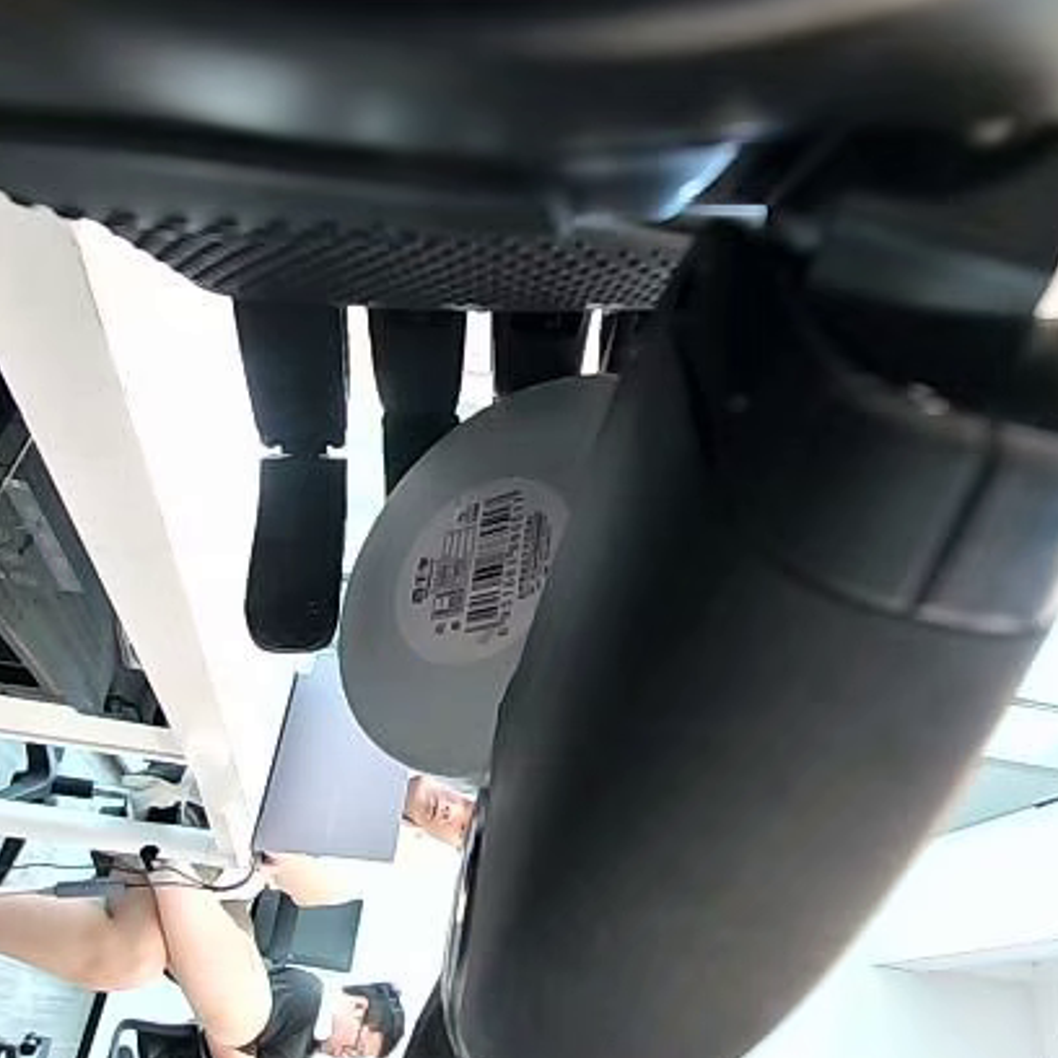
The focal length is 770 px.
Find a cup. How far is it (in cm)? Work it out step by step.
Pixel: (465, 574)
Edge pixels: (390, 756), (509, 394)
Size in the image = √((509 - 390)² + (756 - 394)²) = 381 px
True size ≈ 6.0 cm
Depth = focal length · true size / size in the image = 770 · 6.0 / 381 = 12.1 cm
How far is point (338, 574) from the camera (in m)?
0.15
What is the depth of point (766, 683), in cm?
4.8
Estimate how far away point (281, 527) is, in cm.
14.7
